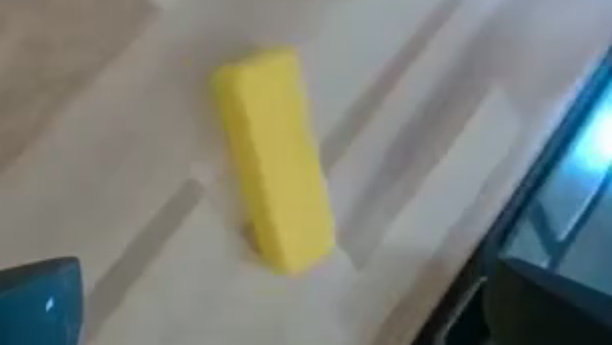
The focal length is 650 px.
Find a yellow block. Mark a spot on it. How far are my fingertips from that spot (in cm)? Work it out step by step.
Where the fingertips would meet: at (289, 291), depth ≈ 11.0 cm
Yellow block: at (259, 97), depth ≈ 19.9 cm
Ahead = object depth - fingertip depth = 19.9 - 11.0 = 8.9 cm
Right of the fingertips ≈ -0.1 cm
Down from the fingertips ≈ -4.4 cm
Straight-line distance = √(ahead² + right² + down²) = √(8.9² + (-0.1)² + (-4.4)²) = 9.9 cm
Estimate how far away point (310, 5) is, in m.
0.22
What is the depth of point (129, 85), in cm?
18.9
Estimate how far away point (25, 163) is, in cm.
17.6
